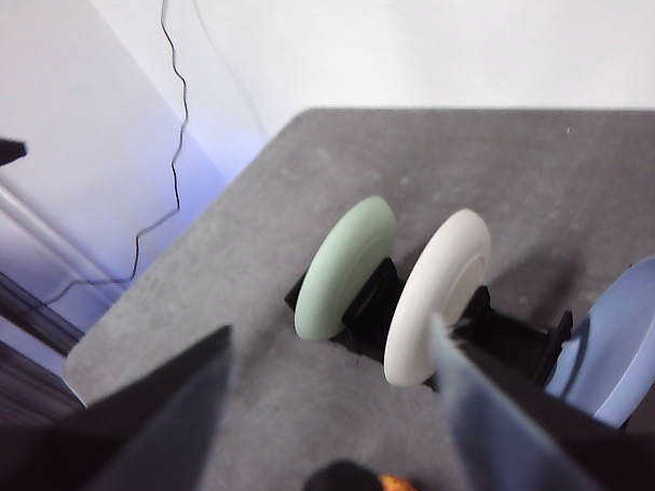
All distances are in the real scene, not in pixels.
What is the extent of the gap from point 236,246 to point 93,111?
0.765 meters

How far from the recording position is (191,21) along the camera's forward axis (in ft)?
3.869

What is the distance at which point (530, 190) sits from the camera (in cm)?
70.2

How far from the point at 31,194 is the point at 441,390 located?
59.43 inches

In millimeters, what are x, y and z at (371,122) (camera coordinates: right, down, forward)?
(94, -261, 1027)

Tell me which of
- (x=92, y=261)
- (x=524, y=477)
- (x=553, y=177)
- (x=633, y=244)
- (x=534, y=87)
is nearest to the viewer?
(x=524, y=477)

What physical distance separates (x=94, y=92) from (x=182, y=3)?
405mm

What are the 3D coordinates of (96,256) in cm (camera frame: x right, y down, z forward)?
(-71.8, 3.4, 153.5)

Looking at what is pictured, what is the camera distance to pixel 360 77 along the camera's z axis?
1.017 metres

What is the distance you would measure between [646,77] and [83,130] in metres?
1.340

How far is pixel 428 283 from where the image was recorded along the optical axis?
0.427 metres

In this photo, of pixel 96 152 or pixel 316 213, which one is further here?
pixel 96 152

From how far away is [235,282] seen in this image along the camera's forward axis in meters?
0.856

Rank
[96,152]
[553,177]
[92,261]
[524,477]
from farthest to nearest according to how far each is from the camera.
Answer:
1. [92,261]
2. [96,152]
3. [553,177]
4. [524,477]

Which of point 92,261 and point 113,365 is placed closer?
point 113,365

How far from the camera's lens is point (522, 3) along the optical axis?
2.312 ft

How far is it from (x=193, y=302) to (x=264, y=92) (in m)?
0.622

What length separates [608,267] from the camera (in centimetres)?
57.2

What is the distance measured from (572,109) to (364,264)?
18.67 inches

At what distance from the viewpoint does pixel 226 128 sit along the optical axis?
59.36 inches

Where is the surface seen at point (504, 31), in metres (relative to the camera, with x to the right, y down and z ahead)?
(0.276, -0.334, 0.757)

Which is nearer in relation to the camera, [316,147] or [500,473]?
[500,473]

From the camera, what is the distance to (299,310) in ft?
1.791
